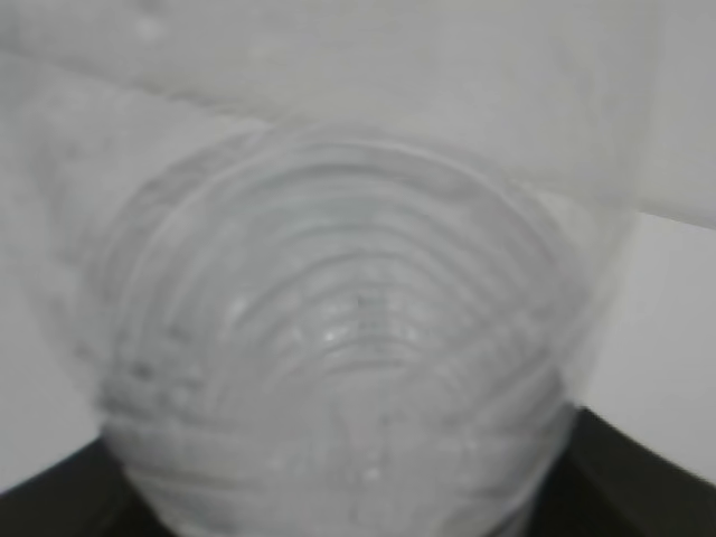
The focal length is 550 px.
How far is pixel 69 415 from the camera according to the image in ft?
0.864

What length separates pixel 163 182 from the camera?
0.332 meters

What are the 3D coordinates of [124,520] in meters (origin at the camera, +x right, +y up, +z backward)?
(-0.026, -0.031, -0.062)

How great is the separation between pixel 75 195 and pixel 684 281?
38.7 cm

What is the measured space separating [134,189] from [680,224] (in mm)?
376

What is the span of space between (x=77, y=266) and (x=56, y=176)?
94 millimetres

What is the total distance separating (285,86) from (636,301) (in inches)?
11.35

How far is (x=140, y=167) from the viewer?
0.350m

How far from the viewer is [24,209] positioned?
33.9 cm

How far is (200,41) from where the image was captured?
440 mm

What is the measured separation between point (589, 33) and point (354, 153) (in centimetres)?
17.9

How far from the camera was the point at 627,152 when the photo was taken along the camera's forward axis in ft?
1.339

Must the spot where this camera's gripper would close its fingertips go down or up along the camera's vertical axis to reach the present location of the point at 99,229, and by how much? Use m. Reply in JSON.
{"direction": "up", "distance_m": 0.036}

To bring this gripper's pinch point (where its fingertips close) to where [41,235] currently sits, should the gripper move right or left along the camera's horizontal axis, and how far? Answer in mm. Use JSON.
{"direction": "left", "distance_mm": 183}

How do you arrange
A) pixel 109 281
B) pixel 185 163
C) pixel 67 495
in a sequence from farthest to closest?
pixel 185 163 > pixel 109 281 > pixel 67 495

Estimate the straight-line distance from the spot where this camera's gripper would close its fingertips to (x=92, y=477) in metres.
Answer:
0.060

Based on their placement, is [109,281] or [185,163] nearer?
[109,281]

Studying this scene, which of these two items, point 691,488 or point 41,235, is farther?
point 41,235

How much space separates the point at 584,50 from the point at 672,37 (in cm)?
5.2

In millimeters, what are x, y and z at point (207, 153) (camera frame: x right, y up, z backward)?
(-98, 61, -354)

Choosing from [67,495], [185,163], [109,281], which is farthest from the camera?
[185,163]

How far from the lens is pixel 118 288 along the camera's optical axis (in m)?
0.271

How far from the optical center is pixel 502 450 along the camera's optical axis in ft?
0.329

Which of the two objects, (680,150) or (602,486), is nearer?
(602,486)

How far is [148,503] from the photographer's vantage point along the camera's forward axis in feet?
0.225

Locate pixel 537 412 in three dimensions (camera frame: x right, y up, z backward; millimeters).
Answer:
(29, -27, -92)

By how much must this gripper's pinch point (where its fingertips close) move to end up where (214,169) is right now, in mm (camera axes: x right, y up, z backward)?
(-89, 74, -216)
